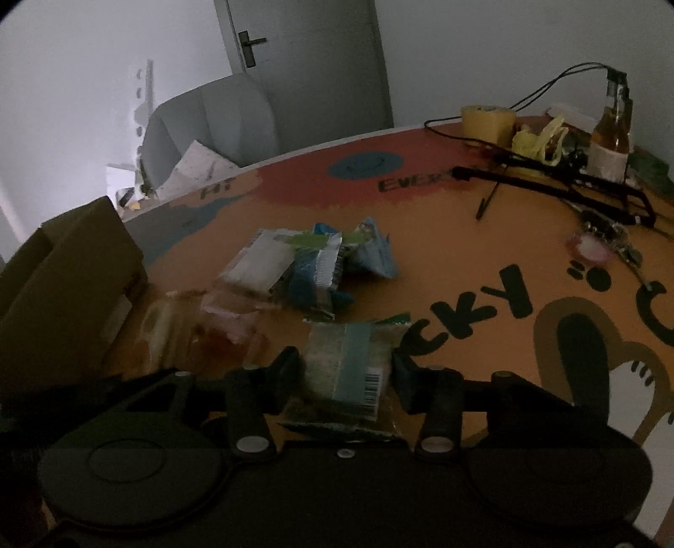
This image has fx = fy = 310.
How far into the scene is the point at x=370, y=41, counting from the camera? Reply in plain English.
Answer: The point at x=370, y=41 lies at roughly 146.3 cm from the camera.
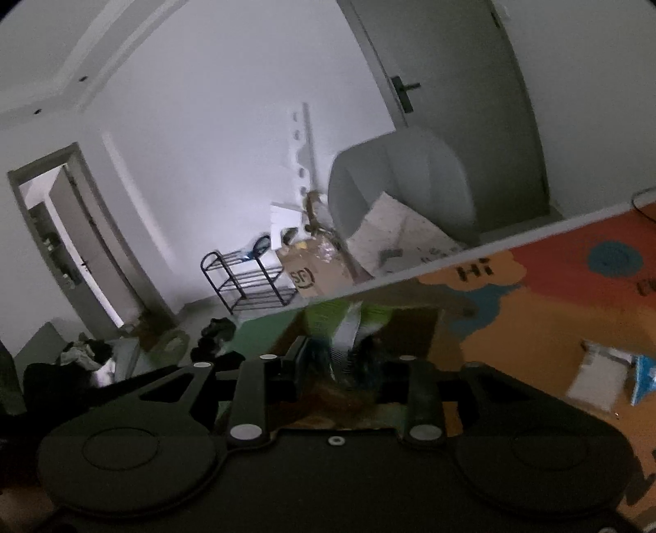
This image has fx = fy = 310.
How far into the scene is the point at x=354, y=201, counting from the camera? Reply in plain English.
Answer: The point at x=354, y=201 lies at roughly 101.5 cm from the camera.
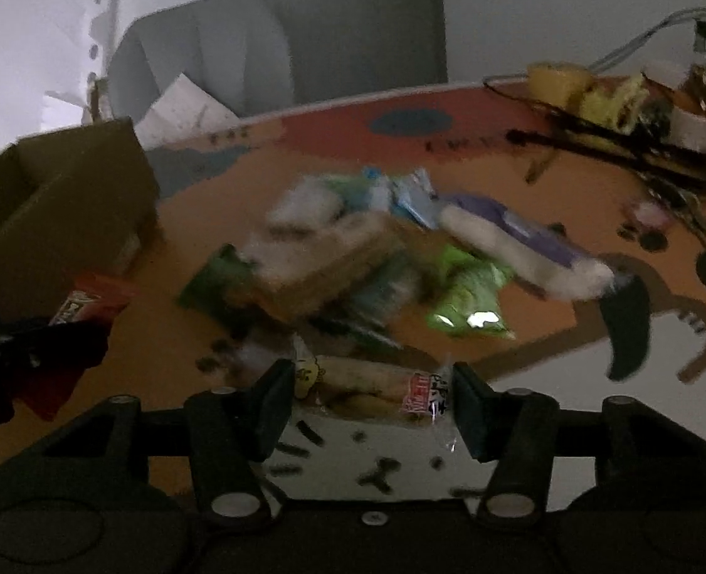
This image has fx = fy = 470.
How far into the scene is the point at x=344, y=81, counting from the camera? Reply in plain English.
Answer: The point at x=344, y=81 lies at roughly 191.4 cm from the camera.
